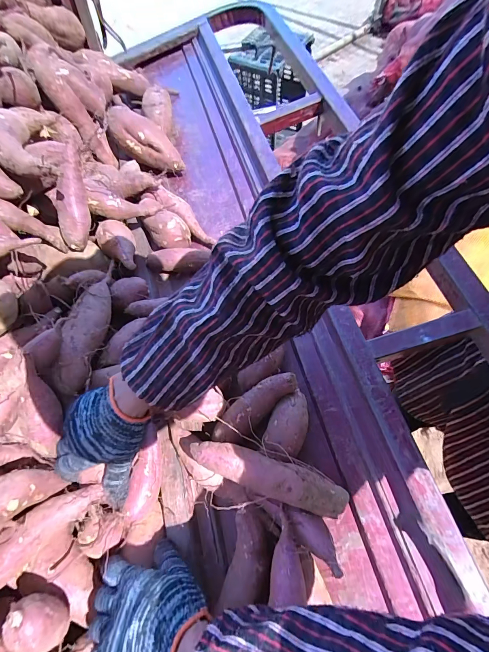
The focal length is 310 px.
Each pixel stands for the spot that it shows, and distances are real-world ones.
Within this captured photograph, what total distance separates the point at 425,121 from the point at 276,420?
1.016ft

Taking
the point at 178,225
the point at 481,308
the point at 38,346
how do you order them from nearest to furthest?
the point at 38,346 < the point at 481,308 < the point at 178,225

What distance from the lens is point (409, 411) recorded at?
0.664 metres

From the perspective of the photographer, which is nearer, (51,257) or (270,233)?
(270,233)

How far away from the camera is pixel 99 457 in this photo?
0.325 metres

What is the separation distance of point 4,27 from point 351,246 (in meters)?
0.784

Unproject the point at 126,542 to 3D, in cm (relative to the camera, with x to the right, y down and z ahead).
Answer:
(-13.7, 25.1, 33.6)

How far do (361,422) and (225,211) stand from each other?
465 millimetres

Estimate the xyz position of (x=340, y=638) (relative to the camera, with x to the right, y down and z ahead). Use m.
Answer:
(0.062, 0.204, 0.190)

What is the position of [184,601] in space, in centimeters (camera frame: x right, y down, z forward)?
(-5.5, 24.8, 26.1)

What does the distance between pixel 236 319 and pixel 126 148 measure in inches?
22.86

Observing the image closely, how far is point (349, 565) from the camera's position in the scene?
33.9 centimetres

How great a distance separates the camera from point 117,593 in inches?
11.15

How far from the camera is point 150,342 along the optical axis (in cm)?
29.2

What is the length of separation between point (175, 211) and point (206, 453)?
0.427 meters

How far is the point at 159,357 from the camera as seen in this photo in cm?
29.0

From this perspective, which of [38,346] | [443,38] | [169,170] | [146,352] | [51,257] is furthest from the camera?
[169,170]

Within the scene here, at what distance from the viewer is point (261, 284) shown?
24.2 centimetres

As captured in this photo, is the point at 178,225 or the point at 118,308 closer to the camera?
the point at 118,308

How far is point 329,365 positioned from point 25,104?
660 mm

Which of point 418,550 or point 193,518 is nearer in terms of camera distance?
point 418,550

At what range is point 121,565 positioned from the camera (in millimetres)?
303

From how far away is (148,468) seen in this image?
1.185 ft
